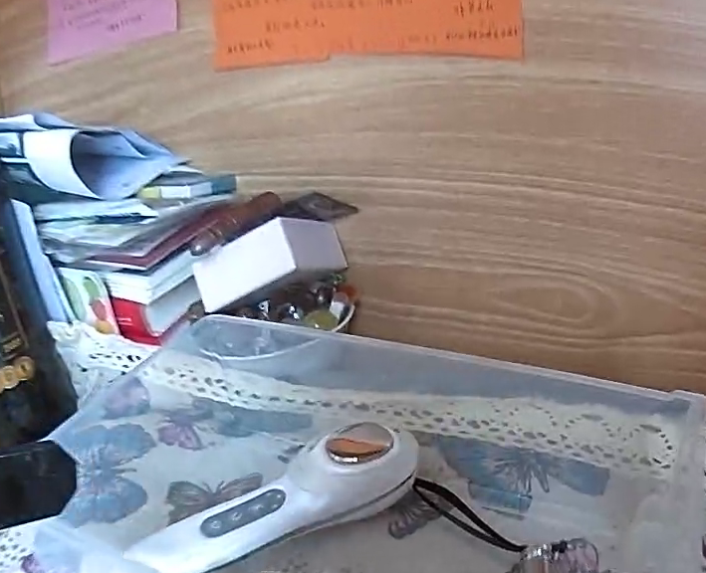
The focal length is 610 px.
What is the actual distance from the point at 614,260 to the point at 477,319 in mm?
100

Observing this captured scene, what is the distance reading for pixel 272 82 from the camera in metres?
0.404

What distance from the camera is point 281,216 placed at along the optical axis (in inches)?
14.53

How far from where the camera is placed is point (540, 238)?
1.198 ft

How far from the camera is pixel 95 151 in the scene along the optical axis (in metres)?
0.392

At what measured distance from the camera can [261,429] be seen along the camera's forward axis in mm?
355

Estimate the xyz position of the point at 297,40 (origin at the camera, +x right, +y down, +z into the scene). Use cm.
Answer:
(-4.0, -16.4, 38.4)

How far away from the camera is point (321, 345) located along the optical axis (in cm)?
31.6

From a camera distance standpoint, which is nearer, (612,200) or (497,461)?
(497,461)

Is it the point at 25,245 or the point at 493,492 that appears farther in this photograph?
the point at 25,245

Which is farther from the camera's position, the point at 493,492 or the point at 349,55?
the point at 349,55

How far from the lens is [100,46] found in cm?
44.8

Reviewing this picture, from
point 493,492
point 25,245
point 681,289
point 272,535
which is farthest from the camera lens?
point 25,245

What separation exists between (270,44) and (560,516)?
34.0 centimetres

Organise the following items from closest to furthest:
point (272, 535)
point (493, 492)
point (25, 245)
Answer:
point (272, 535) → point (493, 492) → point (25, 245)

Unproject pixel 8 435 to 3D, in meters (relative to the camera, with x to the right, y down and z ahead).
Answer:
(-0.238, 0.085, 0.365)

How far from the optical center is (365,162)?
398 millimetres

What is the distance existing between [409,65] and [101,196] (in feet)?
0.697

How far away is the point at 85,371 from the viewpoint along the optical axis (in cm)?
40.5

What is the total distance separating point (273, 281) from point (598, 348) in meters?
0.207

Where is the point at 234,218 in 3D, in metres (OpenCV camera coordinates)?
(-0.072, -0.043, 0.370)

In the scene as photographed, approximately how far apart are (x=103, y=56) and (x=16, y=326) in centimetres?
23.3

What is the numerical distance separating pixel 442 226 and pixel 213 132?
18.3cm
